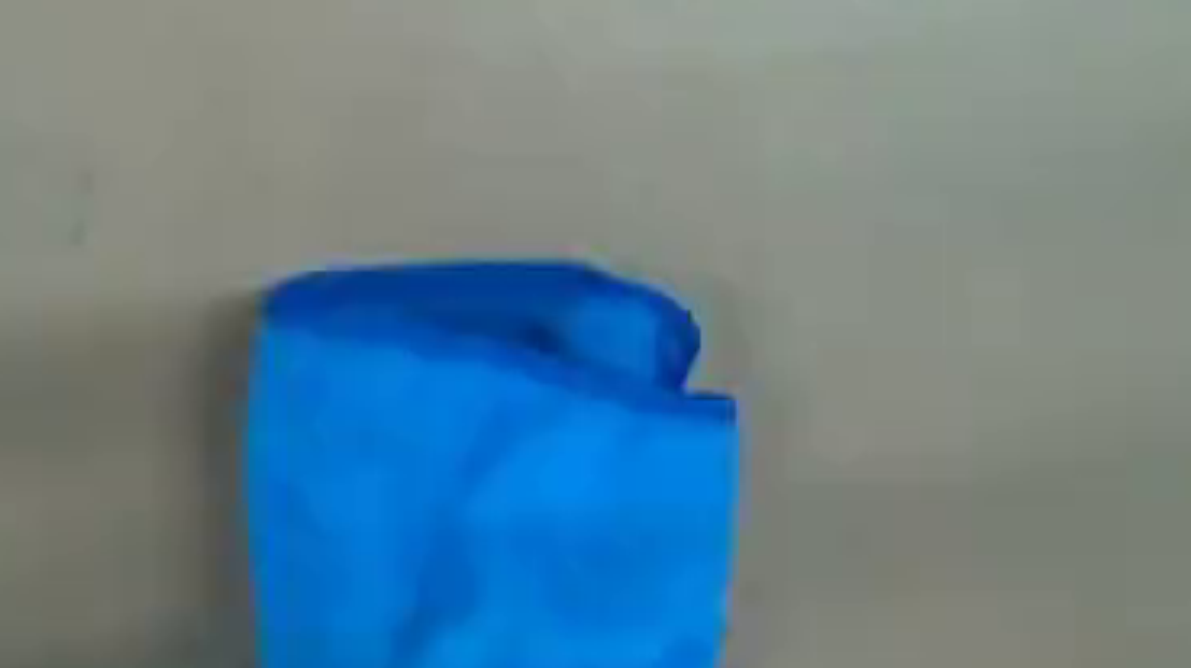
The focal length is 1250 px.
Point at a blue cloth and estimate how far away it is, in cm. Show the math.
Location: (485, 463)
Edges: (257, 587), (717, 653)
Size in the image = sqrt((717 - 257)^2 + (653 - 587)^2) = 465 px
True size: about 10.0 cm
Distance = focal length * true size / size in the image = 1250 * 10.0 / 465 = 26.9 cm
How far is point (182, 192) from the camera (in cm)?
28.1
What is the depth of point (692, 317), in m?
0.288
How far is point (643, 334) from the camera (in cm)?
25.8
